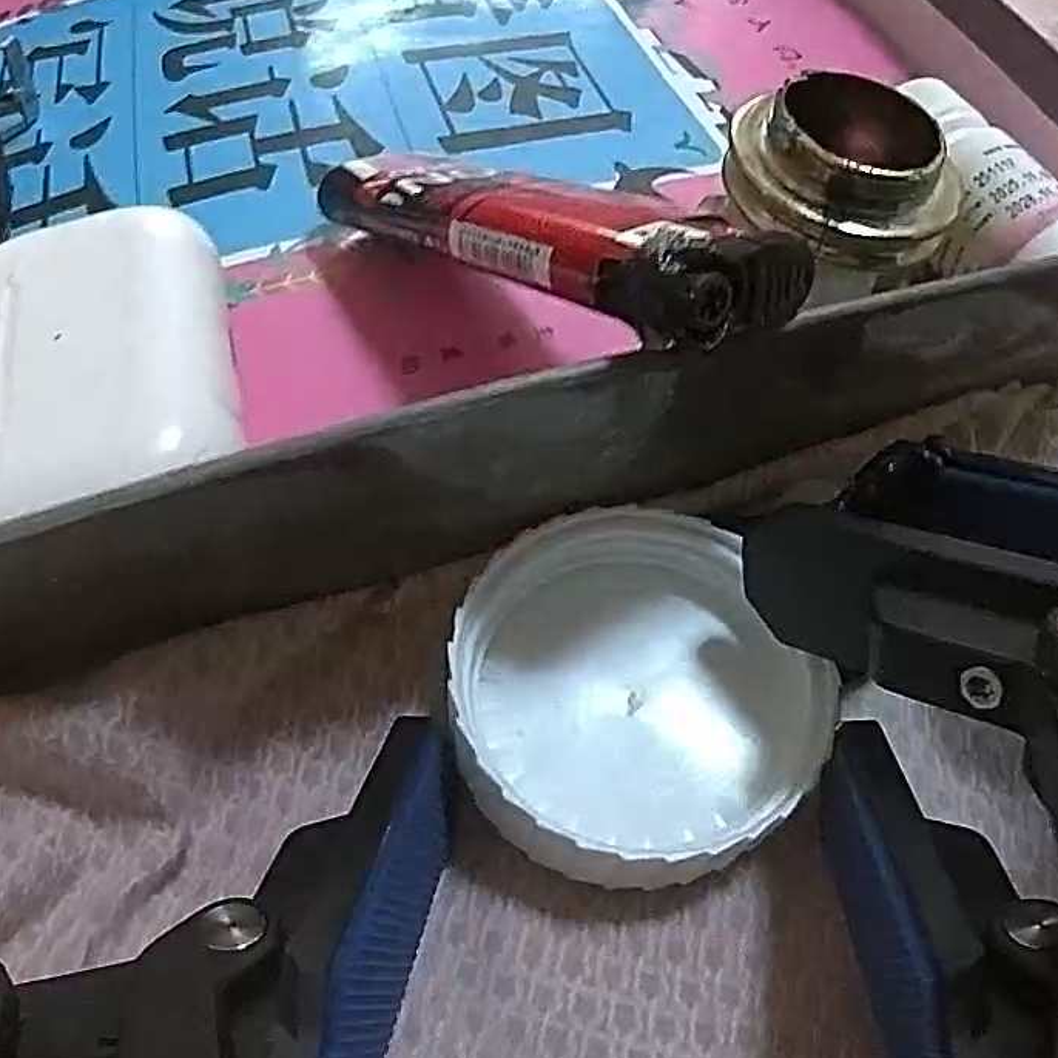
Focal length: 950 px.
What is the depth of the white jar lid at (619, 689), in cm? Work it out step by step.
Real size: about 4.9 cm
Opposite edges: (515, 542), (739, 858)
Size in pixels = sqrt((739 - 515)^2 + (858 - 542)^2) = 387 px
Distance from the camera = focal length * real size / size in pixels = 950 * 4.9 / 387 = 12.0 cm
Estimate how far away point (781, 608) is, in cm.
11.9
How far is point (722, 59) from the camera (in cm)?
19.3
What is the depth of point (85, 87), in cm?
16.1
